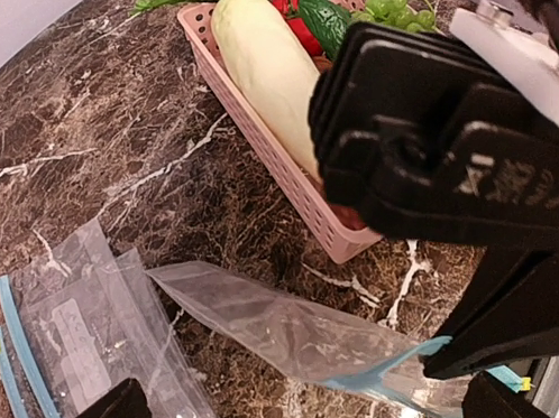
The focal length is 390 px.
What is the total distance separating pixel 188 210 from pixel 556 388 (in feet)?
1.210

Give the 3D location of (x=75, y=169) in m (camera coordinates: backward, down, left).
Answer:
(-0.360, -0.039, 0.211)

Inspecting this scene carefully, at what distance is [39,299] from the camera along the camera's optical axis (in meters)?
0.301

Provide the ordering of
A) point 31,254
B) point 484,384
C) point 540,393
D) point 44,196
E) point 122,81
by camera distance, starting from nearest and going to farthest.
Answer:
point 484,384 < point 540,393 < point 31,254 < point 44,196 < point 122,81

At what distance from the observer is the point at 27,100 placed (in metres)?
0.410

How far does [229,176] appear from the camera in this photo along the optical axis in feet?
1.154

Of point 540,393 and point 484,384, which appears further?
point 540,393

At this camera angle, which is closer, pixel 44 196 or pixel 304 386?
pixel 304 386

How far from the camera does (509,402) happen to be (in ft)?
0.227

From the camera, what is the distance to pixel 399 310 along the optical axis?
29.4 centimetres

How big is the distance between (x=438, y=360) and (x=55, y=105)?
18.35 inches

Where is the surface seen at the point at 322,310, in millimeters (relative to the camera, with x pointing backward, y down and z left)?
(-294, 80, -33)

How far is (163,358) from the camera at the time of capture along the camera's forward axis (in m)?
0.280

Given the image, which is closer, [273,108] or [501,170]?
[501,170]

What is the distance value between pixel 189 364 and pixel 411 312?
0.598 feet

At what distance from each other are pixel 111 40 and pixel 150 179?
0.790ft

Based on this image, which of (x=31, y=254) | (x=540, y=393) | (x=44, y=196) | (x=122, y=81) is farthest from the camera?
(x=122, y=81)

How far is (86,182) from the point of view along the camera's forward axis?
35.4cm

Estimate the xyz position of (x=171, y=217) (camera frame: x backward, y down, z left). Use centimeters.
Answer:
(-33.5, 0.8, 9.7)

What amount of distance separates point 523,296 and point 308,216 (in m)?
0.222

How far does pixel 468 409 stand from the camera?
0.089 m

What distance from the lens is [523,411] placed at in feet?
0.211

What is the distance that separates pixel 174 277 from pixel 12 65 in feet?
1.393
